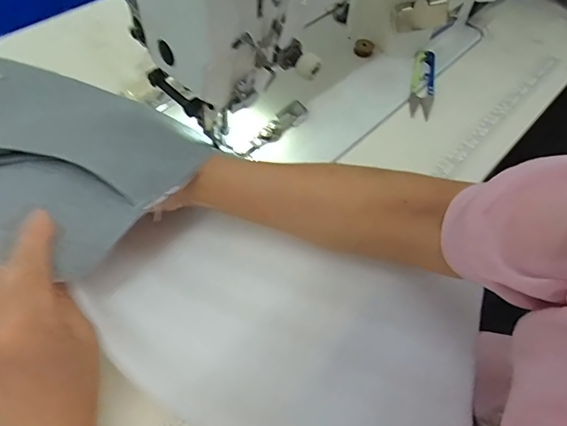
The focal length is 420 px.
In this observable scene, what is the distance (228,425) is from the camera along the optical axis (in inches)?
9.71

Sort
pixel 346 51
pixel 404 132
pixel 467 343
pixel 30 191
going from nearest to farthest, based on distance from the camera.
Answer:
1. pixel 30 191
2. pixel 467 343
3. pixel 404 132
4. pixel 346 51

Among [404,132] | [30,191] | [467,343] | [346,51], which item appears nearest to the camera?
[30,191]

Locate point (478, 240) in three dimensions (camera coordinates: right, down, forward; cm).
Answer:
(11.7, 1.6, 25.0)

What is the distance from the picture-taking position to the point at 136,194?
0.841 ft

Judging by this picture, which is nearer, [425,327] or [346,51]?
[425,327]

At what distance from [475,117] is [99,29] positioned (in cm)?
48.0

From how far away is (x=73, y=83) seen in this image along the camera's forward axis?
1.444 feet

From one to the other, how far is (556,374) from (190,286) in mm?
231

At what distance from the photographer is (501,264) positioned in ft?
0.798

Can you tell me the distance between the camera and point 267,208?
31.7 centimetres

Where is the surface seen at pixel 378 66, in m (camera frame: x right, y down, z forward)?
(0.117, -0.180, 0.514)

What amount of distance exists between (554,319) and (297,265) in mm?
173

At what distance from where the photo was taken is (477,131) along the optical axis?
1.518 feet

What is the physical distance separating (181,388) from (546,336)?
214 millimetres

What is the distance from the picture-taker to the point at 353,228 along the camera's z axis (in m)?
0.313

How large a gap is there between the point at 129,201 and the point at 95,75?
309mm

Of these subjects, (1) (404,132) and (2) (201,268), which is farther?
(1) (404,132)

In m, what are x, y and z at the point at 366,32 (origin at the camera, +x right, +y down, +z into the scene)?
(0.102, -0.220, 0.508)

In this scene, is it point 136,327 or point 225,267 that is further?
point 225,267

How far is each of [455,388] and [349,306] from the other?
0.295 ft

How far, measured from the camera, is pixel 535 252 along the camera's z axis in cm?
23.1

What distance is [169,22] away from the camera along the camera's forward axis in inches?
11.05
